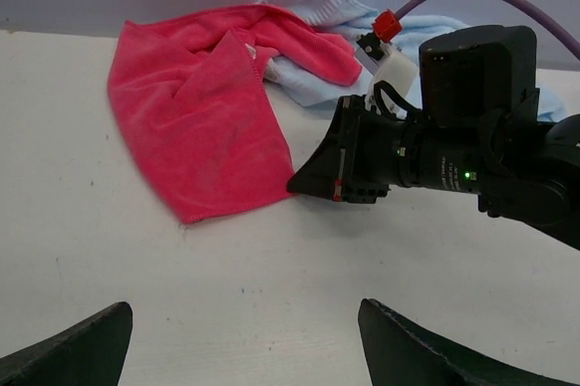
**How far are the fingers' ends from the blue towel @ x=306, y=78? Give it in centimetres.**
43.5

